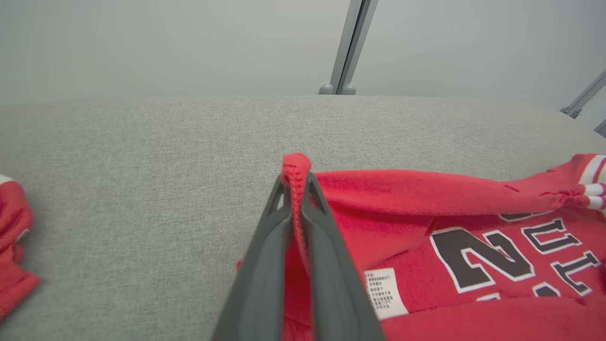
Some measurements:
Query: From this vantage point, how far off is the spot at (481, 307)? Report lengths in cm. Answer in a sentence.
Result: The camera is separated from the spot at (481, 307) by 14.3 centimeters.
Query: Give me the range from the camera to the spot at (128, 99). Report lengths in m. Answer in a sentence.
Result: The spot at (128, 99) appears at a camera distance of 0.289 meters.
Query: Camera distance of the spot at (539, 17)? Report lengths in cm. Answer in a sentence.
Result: The spot at (539, 17) is at a depth of 61.5 centimeters.
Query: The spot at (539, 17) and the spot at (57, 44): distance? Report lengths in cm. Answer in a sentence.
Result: The actual distance between the spot at (539, 17) and the spot at (57, 44) is close to 119.9 centimeters.
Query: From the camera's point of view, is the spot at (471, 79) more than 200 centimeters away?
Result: no
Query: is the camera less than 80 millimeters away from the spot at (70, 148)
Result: no
